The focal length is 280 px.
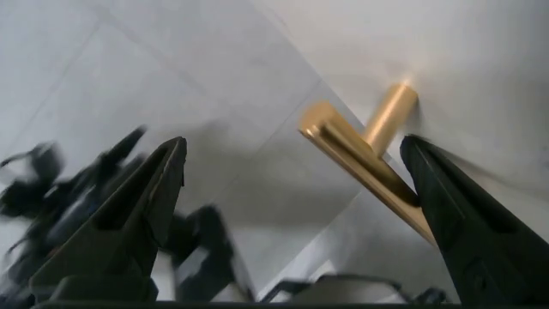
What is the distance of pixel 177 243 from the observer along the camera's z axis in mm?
719

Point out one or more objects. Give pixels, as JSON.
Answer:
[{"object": "handle", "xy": [360, 159]}]

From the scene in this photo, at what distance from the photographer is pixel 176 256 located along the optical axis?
72.3 cm

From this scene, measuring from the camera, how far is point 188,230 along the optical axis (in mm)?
737

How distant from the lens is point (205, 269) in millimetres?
689
